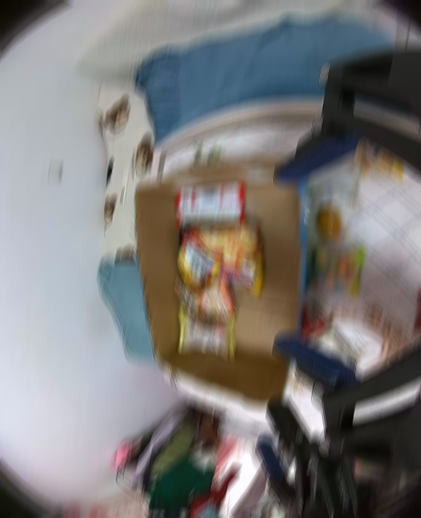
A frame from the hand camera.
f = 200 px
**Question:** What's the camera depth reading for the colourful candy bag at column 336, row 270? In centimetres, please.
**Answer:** Around 27cm.

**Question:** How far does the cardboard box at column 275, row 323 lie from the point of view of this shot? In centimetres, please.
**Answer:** Somewhere near 33cm.

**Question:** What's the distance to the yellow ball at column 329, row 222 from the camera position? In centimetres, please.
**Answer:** I'd estimate 26cm.

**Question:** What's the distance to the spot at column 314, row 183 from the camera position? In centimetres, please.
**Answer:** Close to 25cm.

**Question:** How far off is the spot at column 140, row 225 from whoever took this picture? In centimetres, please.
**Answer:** Depth: 31cm.

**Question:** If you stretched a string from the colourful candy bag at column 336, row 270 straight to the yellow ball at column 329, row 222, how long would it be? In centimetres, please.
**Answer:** Around 7cm.

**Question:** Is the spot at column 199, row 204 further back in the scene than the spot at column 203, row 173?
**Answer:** Yes.

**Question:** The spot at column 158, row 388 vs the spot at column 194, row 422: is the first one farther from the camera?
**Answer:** No.

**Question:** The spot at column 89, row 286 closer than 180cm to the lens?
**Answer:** Yes.

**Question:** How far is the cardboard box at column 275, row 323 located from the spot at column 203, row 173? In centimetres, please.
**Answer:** About 27cm, straight-line.

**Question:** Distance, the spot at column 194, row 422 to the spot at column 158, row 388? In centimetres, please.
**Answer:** Close to 79cm.

